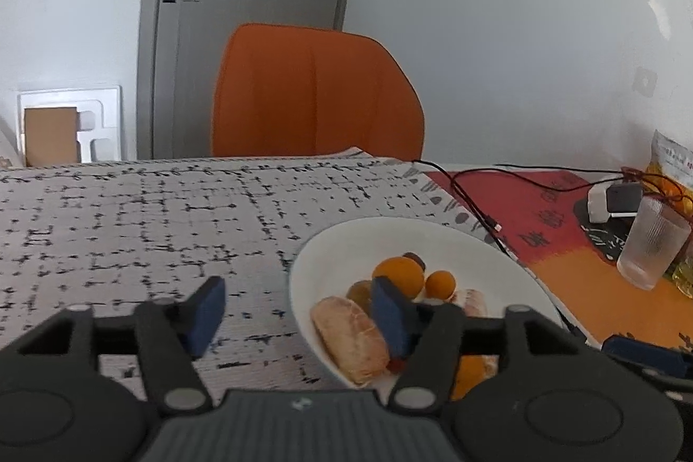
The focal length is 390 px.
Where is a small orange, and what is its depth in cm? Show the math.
Location: (402, 271)
Opposite edges: (381, 262), (423, 286)
Apparent span = √((423 − 381)² + (286 − 262)²) = 48 px
True span ≈ 3.6 cm
Depth = focal length × true span / apparent span = 390 × 3.6 / 48 = 29.2 cm
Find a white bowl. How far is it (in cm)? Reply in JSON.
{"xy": [344, 254], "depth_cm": 30.5}
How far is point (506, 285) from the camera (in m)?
0.292
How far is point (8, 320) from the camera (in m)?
0.204
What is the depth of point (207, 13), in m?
1.474
